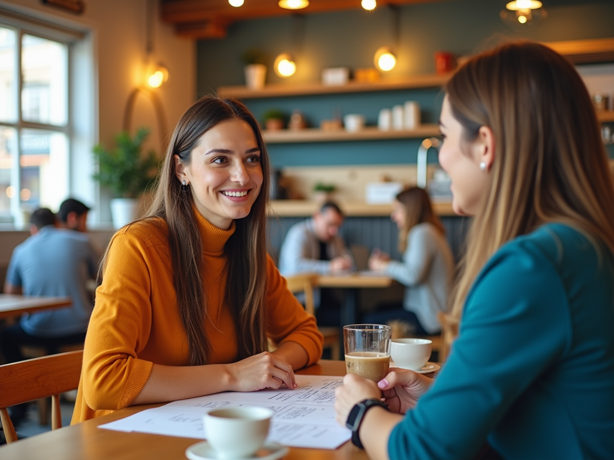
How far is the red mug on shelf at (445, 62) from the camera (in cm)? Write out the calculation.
Edges: (442, 51), (442, 75)
Real size ≈ 22.1 cm
Size in the image = 75 - 51 = 24 px
Focal length ≈ 660 px
Depth = focal length * real size / size in the image = 660 * 22.1 / 24 = 607.8 cm
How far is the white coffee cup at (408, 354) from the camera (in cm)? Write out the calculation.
Edges: (390, 353), (431, 353)
Real size ≈ 9.3 cm
Size in the image = 431 - 390 = 41 px
Depth = focal length * real size / size in the image = 660 * 9.3 / 41 = 149.7 cm
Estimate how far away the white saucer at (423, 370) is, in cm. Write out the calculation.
Edges: (389, 366), (439, 368)
Real size ≈ 11.7 cm
Size in the image = sqrt((439 - 389)^2 + (368 - 366)^2) = 50 px
Depth = focal length * real size / size in the image = 660 * 11.7 / 50 = 154.4 cm
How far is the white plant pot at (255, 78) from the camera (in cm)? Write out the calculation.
Edges: (255, 63), (255, 89)
Real size ≈ 26.0 cm
Size in the image = 89 - 63 = 26 px
Depth = focal length * real size / size in the image = 660 * 26.0 / 26 = 660.0 cm
